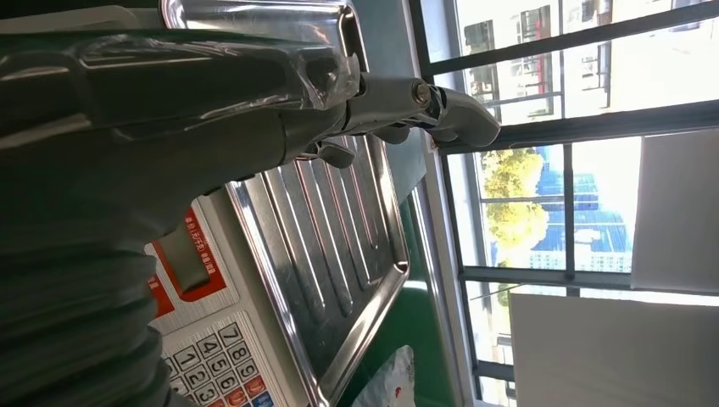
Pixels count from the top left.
Q: Say whether the spot at pixel (156, 249) is located less than 100 millimeters from the camera that shot this. (yes/no)
A: No
